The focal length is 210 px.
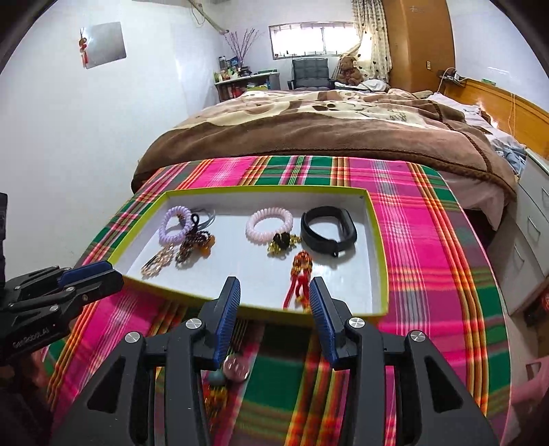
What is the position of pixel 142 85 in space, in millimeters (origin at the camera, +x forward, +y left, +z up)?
(1183, 1082, 1202)

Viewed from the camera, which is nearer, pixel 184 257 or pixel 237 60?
pixel 184 257

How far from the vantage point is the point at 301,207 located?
0.25 meters

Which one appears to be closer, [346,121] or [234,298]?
[234,298]

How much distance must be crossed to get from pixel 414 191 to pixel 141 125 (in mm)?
1838

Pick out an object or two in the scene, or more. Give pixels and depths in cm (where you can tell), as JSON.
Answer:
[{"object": "red-corded tassel ornament", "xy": [299, 278], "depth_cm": 17.1}, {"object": "black wristband", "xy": [328, 231], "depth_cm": 22.4}, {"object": "small gold-and-black charm", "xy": [282, 243], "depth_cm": 20.5}, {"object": "pale pink coil bracelet", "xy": [269, 225]}]

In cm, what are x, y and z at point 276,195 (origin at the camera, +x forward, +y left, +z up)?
(25.2, -0.5, 4.2)

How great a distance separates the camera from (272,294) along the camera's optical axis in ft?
0.58

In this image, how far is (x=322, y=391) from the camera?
0.368 ft

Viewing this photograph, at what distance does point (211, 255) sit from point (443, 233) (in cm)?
27.5

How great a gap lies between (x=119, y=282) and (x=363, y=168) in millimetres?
360

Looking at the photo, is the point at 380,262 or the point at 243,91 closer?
the point at 380,262

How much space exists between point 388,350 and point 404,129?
834 mm

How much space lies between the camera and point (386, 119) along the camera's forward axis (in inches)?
29.04

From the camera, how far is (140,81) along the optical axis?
45.23 inches

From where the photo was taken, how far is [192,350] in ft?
0.21

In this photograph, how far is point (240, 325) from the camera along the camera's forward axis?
16.1 centimetres

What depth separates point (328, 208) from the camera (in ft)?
0.76
